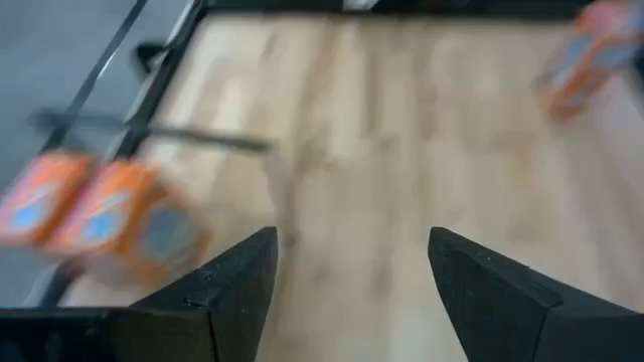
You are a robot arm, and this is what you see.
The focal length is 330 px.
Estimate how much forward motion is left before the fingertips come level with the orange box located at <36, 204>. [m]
0.113 m.
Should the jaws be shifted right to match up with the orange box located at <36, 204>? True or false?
False.
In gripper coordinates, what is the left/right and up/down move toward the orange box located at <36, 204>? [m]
Left by 0.215 m / down by 0.037 m.
